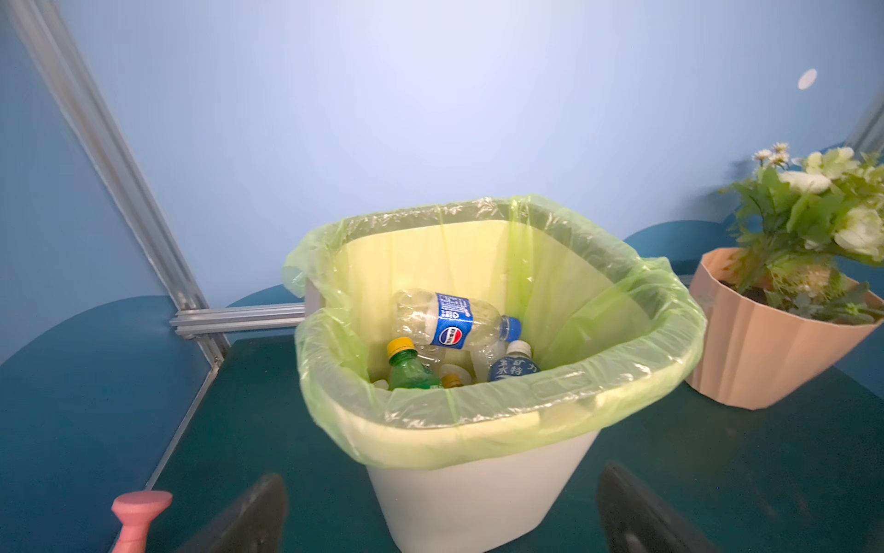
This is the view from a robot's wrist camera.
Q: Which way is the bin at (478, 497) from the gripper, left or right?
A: Right.
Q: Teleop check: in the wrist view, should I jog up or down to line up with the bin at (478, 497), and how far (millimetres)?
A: Down 151 mm.
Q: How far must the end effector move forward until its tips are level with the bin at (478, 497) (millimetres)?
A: 94 mm.
